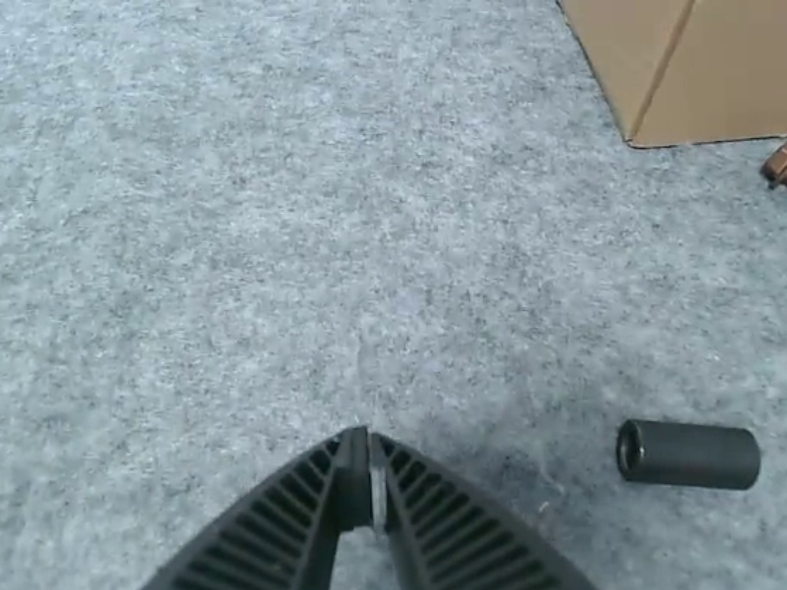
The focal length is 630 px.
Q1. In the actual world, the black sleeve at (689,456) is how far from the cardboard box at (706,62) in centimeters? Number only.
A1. 14.2

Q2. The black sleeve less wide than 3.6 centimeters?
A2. Yes.

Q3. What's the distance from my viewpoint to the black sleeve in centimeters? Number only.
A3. 17.6

